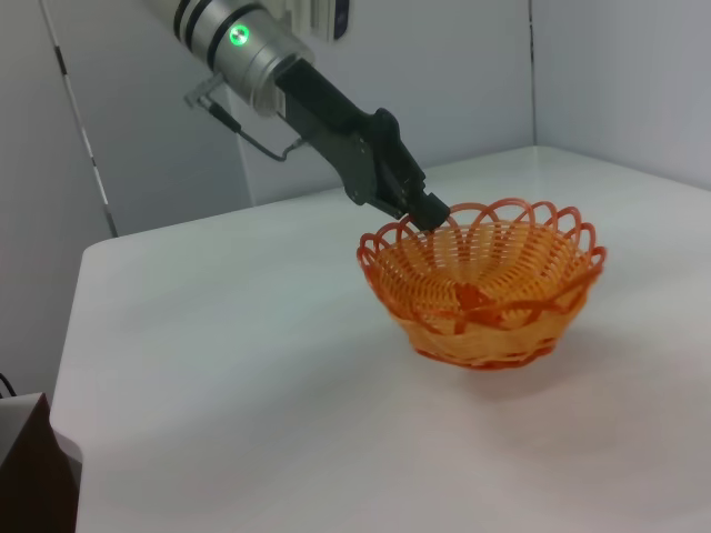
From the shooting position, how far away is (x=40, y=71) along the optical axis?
0.842 metres

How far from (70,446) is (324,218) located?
0.401 meters

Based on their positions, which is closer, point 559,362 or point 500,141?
point 559,362

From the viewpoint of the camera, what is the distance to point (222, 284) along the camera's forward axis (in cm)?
58.8

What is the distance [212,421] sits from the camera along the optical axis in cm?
38.4

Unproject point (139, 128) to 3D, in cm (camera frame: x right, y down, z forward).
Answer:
(-28.9, -18.2, 87.8)

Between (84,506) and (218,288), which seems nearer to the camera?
(84,506)

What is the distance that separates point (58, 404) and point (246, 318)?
14.1cm

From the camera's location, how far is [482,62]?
849 millimetres

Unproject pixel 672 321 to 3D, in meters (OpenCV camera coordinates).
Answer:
(0.189, 0.032, 0.414)

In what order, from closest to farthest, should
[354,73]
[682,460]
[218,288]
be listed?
[682,460] < [218,288] < [354,73]

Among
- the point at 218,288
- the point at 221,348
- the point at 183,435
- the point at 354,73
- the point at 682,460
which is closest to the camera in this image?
the point at 682,460

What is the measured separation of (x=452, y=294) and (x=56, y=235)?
0.688 metres

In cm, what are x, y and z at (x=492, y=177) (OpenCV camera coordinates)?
(15.2, -10.7, 78.9)

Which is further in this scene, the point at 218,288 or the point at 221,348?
the point at 218,288

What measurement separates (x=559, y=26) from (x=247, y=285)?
493 millimetres

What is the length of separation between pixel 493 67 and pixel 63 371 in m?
0.626

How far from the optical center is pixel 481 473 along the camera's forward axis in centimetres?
31.0

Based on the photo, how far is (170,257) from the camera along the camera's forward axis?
681 millimetres

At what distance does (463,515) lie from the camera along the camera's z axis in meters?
0.287

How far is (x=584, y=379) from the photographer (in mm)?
369

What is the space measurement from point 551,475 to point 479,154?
0.640 meters

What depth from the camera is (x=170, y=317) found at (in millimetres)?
537
